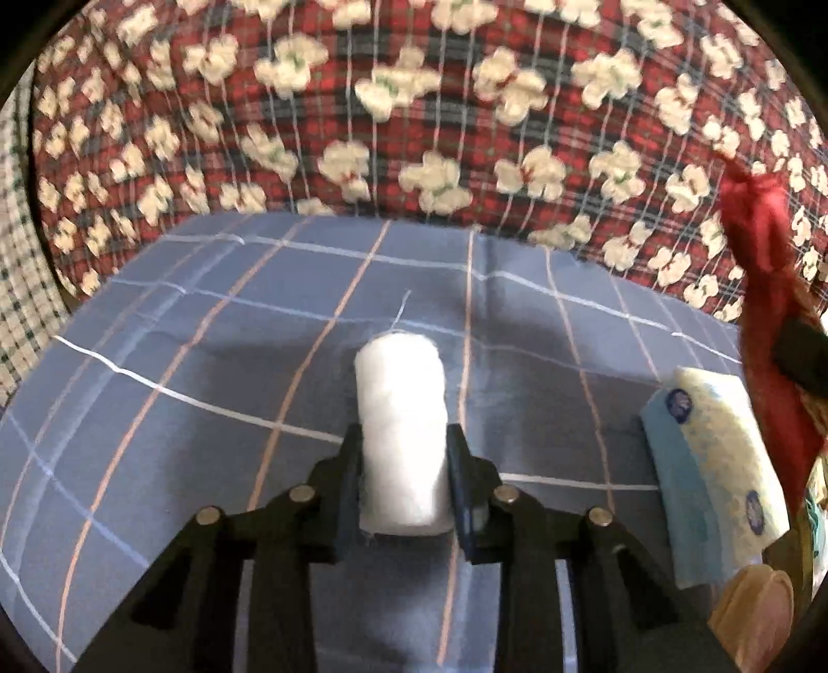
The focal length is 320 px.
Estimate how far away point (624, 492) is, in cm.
13.5
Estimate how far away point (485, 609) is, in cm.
9.4
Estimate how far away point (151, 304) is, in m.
0.198
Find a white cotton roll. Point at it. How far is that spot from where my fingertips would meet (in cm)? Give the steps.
Where the fingertips would meet: at (404, 436), depth ≈ 13.1 cm
White cotton roll: at (401, 377), depth ≈ 11.8 cm
Forward = object depth − fingertip depth = 11.8 − 13.1 = -1.3 cm
Right of the fingertips ≈ -0.1 cm
Down from the fingertips ≈ -2.6 cm
Total distance = √(forward² + right² + down²) = √((-1.3)² + (-0.1)² + (-2.6)²) = 2.9 cm
